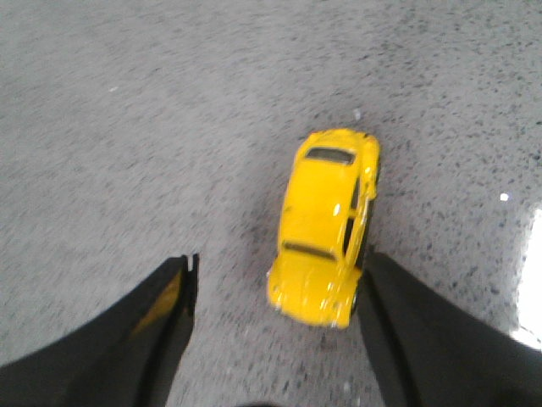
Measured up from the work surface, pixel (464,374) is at sixteen centimetres.
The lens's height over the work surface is twenty-four centimetres.
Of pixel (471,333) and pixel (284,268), pixel (471,333) is higher.
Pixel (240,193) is zero centimetres above the work surface.
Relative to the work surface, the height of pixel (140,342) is seventeen centimetres.
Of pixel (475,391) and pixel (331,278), pixel (331,278) is lower.
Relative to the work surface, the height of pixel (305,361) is zero centimetres.
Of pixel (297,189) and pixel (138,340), pixel (297,189) is lower.
